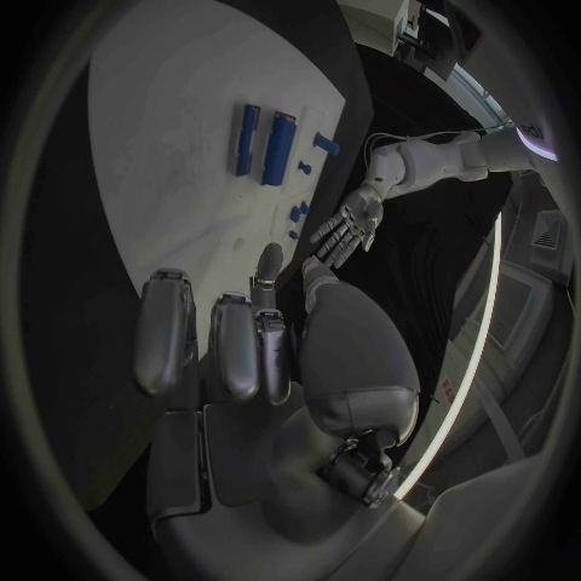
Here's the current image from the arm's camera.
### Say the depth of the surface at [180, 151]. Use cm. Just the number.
9.4

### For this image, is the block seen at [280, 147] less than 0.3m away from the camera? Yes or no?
Yes.

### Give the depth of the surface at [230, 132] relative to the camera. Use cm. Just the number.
12.1

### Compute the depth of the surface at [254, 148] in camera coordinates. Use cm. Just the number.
14.2

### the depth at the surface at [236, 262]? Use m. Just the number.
0.241

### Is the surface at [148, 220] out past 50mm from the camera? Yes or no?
Yes.

